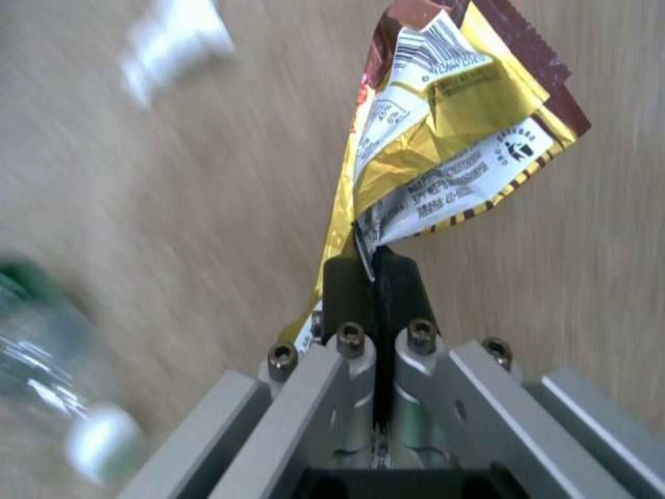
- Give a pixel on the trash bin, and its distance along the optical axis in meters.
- I don't see the trash bin anywhere in the frame.
